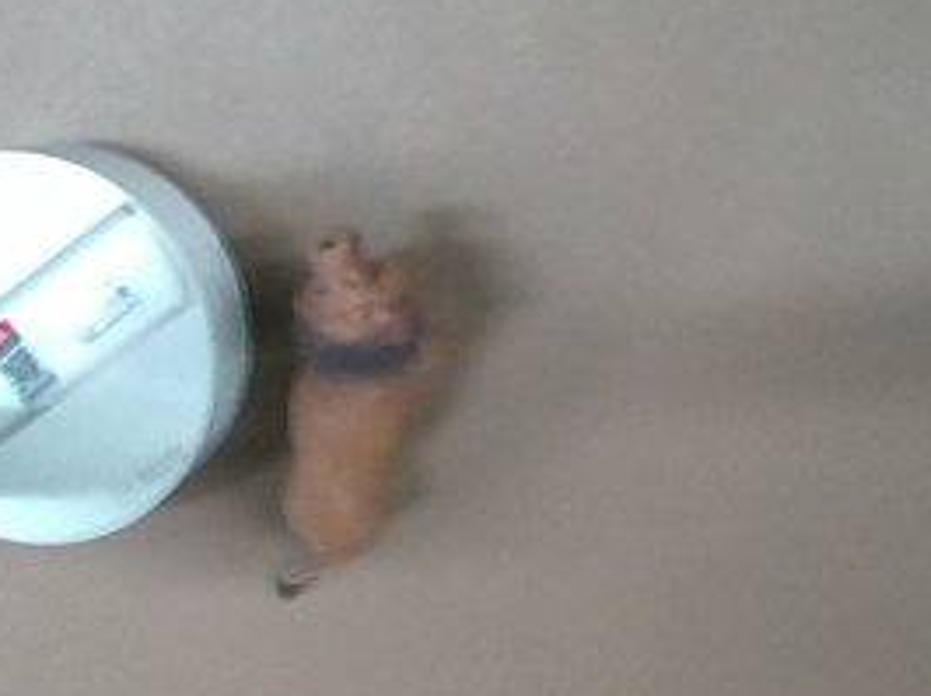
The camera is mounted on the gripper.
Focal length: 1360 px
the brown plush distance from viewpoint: 337 mm
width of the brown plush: 32 mm
